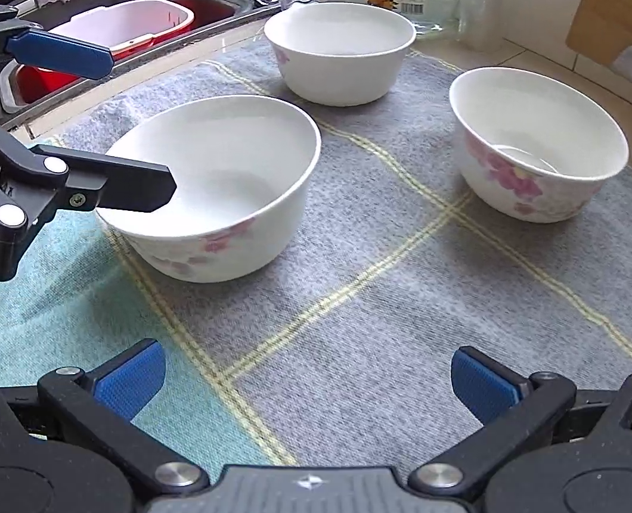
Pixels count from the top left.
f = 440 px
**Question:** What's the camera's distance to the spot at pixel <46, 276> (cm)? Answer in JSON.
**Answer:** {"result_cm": 21.4}

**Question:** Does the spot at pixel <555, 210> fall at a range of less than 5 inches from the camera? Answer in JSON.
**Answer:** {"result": false}

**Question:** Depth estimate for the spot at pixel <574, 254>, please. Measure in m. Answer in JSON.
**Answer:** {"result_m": 0.219}

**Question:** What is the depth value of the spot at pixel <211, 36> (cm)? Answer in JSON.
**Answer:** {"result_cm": 41.4}

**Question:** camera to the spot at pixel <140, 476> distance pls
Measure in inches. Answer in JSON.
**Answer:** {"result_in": 2.2}

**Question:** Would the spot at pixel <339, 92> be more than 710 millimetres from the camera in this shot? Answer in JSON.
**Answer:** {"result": false}

